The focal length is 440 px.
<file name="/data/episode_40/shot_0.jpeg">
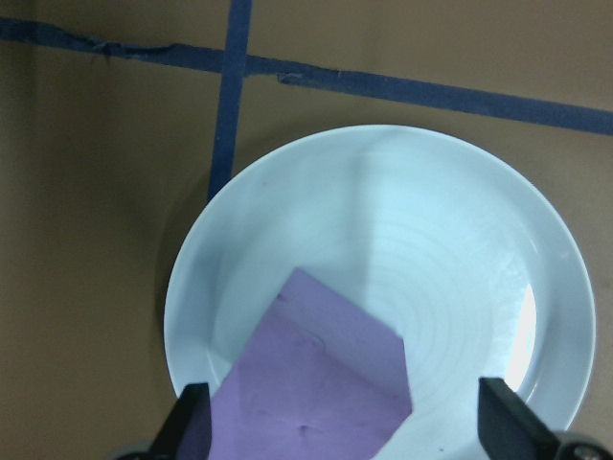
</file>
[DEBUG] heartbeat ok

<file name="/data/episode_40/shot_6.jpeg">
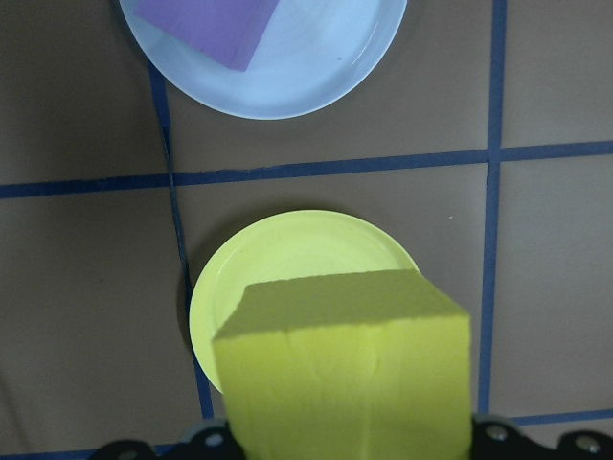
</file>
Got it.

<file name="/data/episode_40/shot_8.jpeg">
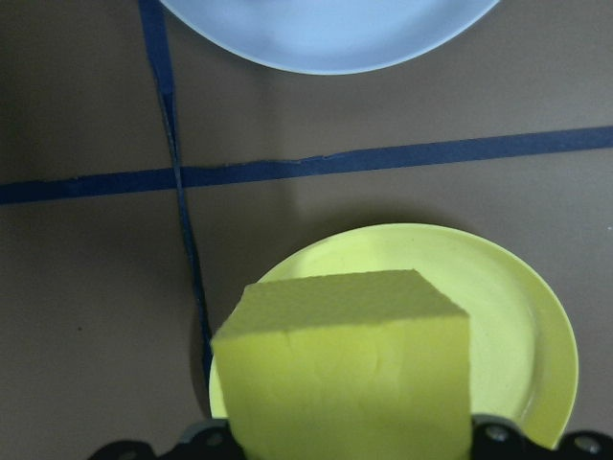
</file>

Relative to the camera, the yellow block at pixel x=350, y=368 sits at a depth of 10.6 centimeters.
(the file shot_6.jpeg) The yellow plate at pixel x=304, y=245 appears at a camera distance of 34.8 centimeters.
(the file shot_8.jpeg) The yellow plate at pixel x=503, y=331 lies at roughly 24.8 centimeters from the camera.
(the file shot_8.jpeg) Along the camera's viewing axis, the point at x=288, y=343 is 10.4 centimeters out.
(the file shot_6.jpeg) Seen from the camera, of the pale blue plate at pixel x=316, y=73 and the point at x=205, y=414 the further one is the point at x=205, y=414.
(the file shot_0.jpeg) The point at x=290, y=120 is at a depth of 20.6 centimeters.
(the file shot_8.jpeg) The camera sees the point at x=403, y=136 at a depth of 21.8 centimeters.
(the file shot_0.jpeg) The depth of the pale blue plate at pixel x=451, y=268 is 21.0 centimeters.
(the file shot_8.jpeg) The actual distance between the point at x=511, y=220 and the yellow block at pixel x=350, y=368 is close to 16.3 centimeters.
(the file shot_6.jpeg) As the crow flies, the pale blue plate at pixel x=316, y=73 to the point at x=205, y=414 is 30.4 centimeters.
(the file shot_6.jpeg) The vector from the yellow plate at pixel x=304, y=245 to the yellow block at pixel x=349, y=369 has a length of 24.4 centimeters.
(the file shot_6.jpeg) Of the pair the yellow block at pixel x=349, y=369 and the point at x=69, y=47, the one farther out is the point at x=69, y=47.
